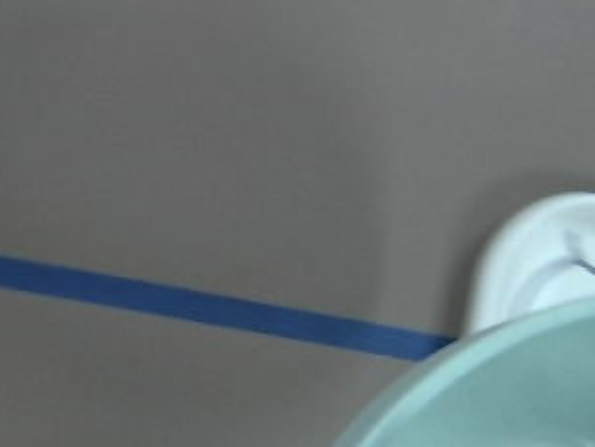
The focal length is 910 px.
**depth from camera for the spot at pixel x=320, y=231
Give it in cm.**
Roughly 30.0 cm from the viewpoint.

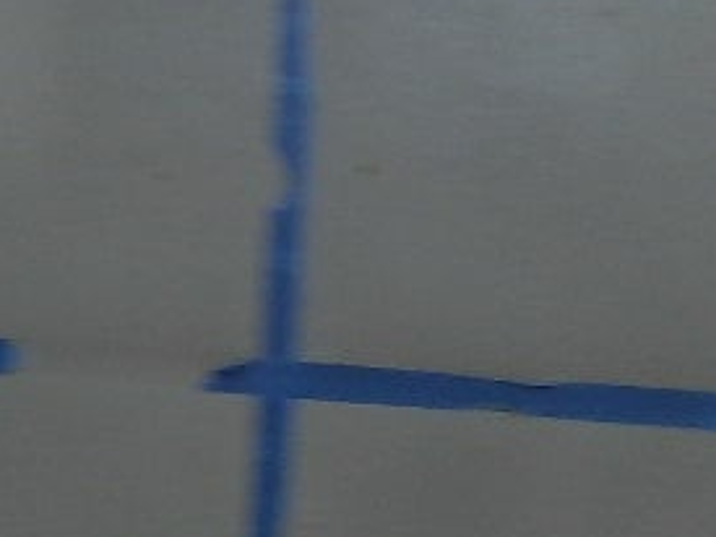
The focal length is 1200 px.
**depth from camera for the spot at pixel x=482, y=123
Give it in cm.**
Roughly 32.5 cm from the viewpoint.

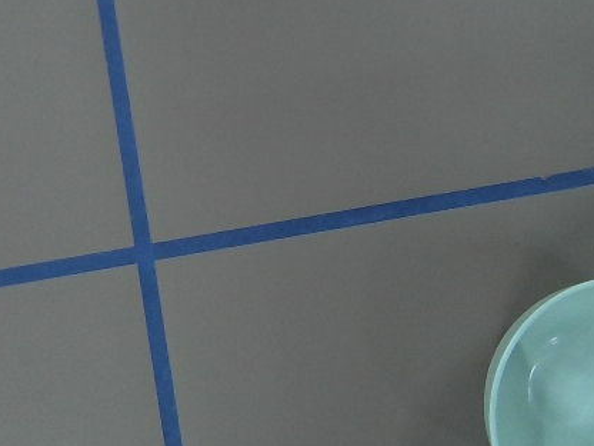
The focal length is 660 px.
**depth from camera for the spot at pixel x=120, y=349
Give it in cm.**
Roughly 37.6 cm from the viewpoint.

